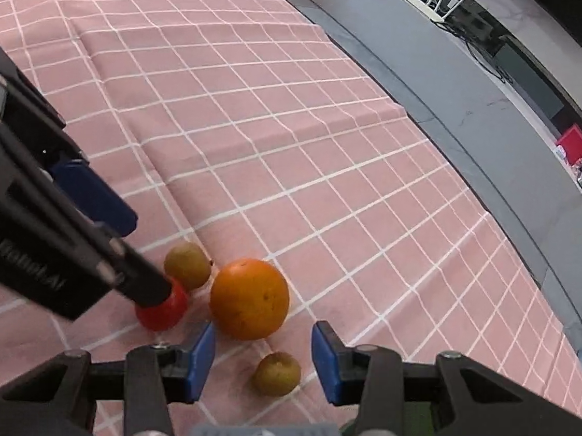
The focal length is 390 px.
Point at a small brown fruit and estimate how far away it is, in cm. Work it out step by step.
Pixel: (277, 373)
Opposite edges: (260, 360), (291, 391)
Size in pixels = √((291 − 260)² + (391 − 360)²) = 44 px
Actual size ≈ 2.3 cm
Depth = focal length × actual size / size in pixels = 390 × 2.3 / 44 = 20.4 cm
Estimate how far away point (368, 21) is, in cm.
150.3
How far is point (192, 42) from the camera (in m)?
0.35
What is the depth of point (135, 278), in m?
0.14
